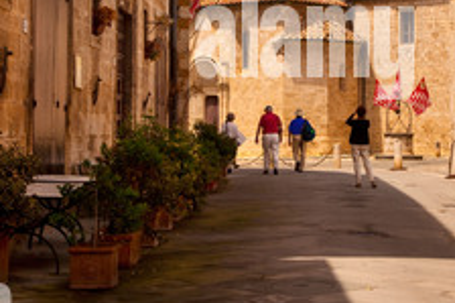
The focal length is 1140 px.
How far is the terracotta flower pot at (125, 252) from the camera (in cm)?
887.5
